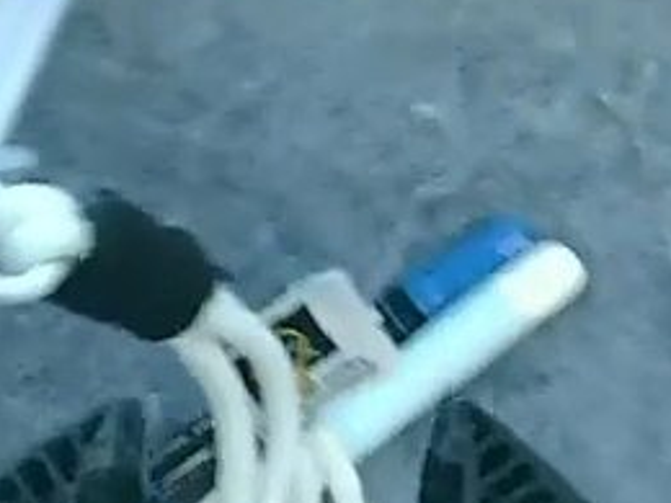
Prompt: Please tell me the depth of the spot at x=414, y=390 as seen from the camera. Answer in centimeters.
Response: 22.3

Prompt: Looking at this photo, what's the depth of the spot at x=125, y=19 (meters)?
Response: 0.269

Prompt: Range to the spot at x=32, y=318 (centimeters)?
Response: 25.9

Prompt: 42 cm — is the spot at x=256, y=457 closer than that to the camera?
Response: Yes.

